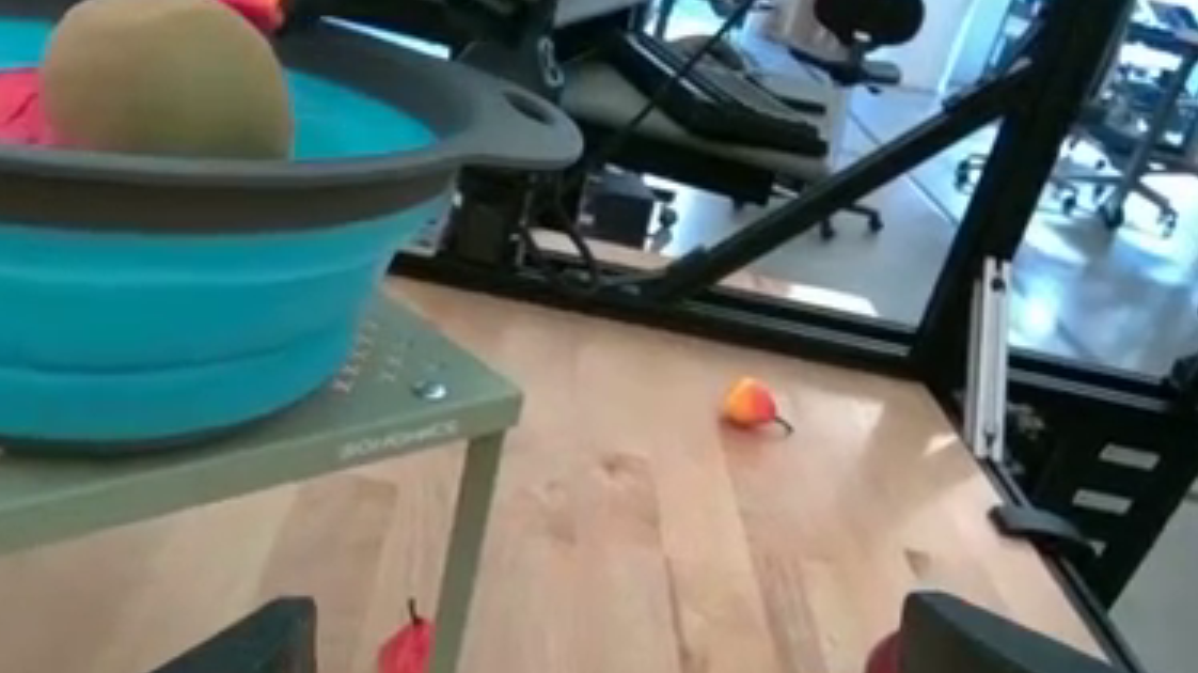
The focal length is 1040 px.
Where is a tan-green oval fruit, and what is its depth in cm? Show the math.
Position in the image: (161, 72)
Opposite edges: (43, 67), (283, 76)
Size in the image = √((283 − 43)² + (76 − 67)²) = 240 px
Physical size ≈ 5.3 cm
Depth = focal length × physical size / size in the image = 1040 × 5.3 / 240 = 23.0 cm
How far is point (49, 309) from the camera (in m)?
0.20
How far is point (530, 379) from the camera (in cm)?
67.5
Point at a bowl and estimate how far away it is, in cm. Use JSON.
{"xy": [27, 293], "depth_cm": 19.0}
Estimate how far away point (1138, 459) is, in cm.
81.9
